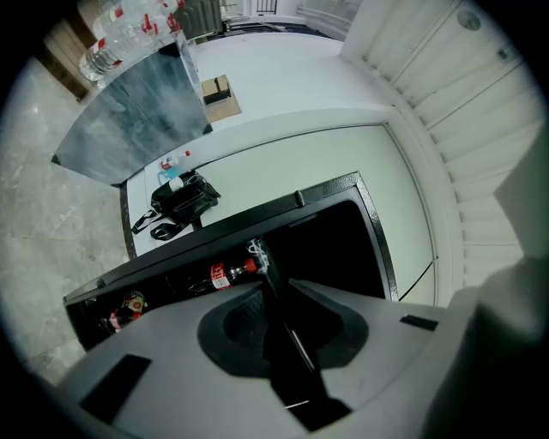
the spot at pixel (x=310, y=210) z-depth:
6 in
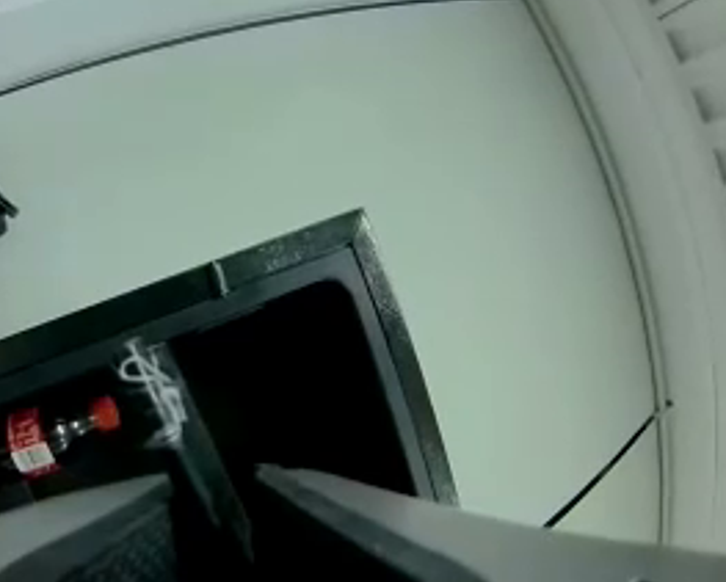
the spot at pixel (x=280, y=296) z-depth:
10 in
